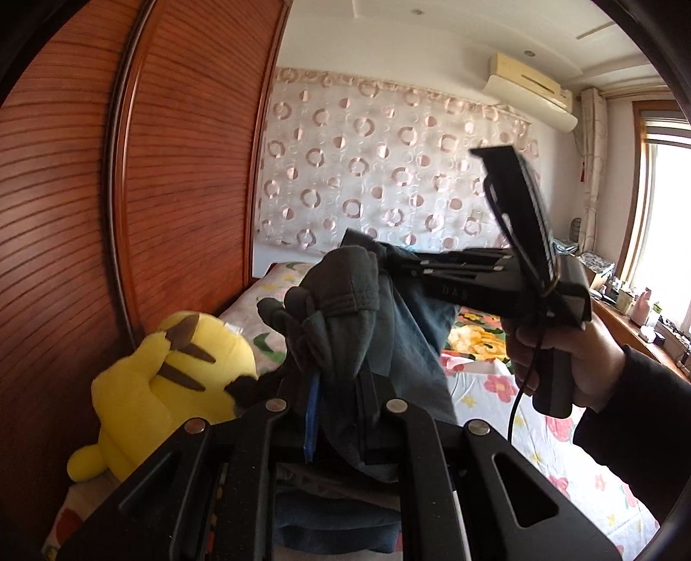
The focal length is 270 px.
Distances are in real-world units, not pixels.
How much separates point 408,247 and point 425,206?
1.141ft

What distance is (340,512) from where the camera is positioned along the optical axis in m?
0.118

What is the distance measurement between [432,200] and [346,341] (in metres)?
1.990

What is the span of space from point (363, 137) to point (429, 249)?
99.4 cm

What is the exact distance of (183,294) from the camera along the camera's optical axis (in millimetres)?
718

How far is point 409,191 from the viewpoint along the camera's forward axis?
1.831 meters

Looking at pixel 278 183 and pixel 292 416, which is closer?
pixel 292 416

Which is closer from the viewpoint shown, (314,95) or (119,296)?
(119,296)

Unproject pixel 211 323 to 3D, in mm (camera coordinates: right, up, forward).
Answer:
(-249, -64, 478)

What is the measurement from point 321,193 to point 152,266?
1.544 metres

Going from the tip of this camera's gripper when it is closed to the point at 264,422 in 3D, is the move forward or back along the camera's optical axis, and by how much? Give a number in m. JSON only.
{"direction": "back", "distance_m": 0.062}

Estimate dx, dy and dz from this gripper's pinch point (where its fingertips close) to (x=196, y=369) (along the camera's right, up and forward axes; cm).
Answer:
(-24.3, -10.1, 26.4)

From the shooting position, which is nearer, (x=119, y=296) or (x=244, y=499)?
(x=244, y=499)

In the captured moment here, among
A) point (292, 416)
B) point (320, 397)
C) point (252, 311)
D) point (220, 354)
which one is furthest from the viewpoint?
point (252, 311)

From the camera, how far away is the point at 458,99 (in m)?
1.477

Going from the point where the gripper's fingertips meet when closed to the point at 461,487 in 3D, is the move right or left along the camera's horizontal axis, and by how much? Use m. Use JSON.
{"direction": "right", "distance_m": 0.035}

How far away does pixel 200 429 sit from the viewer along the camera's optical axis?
62mm

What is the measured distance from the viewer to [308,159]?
5.924 feet

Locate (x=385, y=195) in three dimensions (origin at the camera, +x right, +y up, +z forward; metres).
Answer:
(0.342, 0.700, 1.861)

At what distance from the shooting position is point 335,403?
0.326ft

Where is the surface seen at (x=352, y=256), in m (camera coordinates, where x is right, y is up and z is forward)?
(0.006, 0.016, 0.125)

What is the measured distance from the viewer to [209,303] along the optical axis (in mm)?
893

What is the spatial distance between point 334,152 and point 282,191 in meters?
0.497

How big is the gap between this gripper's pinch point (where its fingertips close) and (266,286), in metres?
1.017

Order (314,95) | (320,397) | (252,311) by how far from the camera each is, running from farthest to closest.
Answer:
(314,95), (252,311), (320,397)

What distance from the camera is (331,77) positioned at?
152.4 cm

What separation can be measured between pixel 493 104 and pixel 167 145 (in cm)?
217.6
